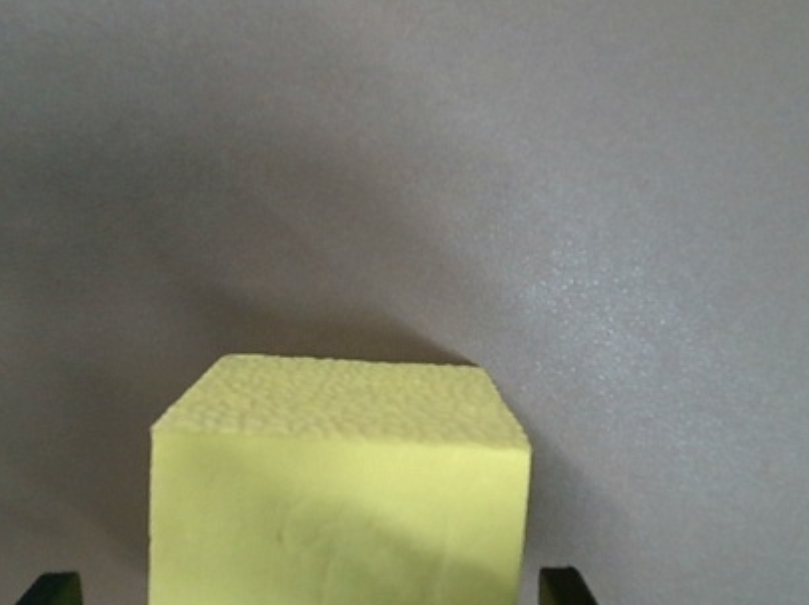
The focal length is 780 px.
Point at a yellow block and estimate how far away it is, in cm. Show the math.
Pixel: (340, 504)
Endpoints: (150, 564), (517, 568)
Span in the image = sqrt((517 - 150)^2 + (568 - 564)^2) = 367 px
True span: about 5.6 cm
Depth = focal length * true span / span in the image = 780 * 5.6 / 367 = 11.9 cm
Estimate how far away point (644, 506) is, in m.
0.176
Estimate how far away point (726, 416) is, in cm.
17.3
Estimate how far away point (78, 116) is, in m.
0.169
